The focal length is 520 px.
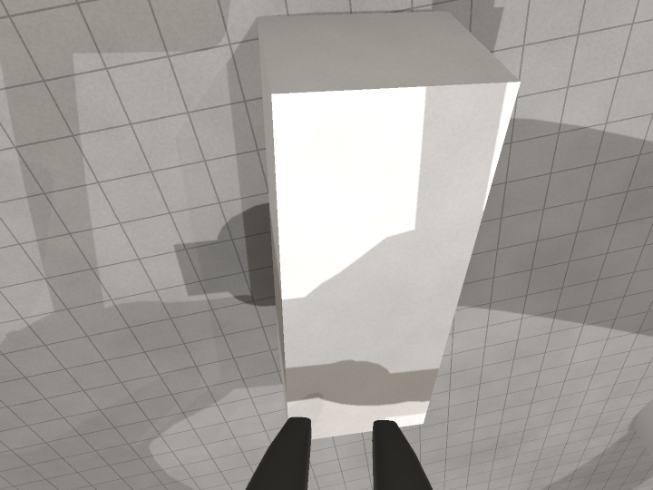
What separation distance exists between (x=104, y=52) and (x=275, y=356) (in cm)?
12.7

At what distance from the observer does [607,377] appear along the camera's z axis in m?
0.26

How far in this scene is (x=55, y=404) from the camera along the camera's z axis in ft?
0.67

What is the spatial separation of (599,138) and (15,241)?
0.18 metres

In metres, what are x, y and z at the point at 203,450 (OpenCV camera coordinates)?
(-0.058, 0.097, 0.244)

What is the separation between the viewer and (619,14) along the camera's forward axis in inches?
5.24

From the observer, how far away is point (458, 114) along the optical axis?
98 mm

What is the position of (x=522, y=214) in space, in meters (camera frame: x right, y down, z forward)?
(0.067, -0.010, 0.175)

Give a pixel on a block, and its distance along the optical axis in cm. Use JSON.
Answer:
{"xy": [374, 202], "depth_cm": 10.9}

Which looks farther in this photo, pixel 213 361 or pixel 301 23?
pixel 213 361

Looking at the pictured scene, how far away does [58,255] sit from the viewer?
0.509ft

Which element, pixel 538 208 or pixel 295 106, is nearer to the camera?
pixel 295 106

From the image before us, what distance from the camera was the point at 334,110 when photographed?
0.09 meters

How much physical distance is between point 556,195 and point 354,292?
0.09m

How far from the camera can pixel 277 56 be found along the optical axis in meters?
0.10

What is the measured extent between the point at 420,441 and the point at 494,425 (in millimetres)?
41

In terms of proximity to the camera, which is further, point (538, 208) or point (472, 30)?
point (538, 208)

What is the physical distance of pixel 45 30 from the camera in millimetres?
114
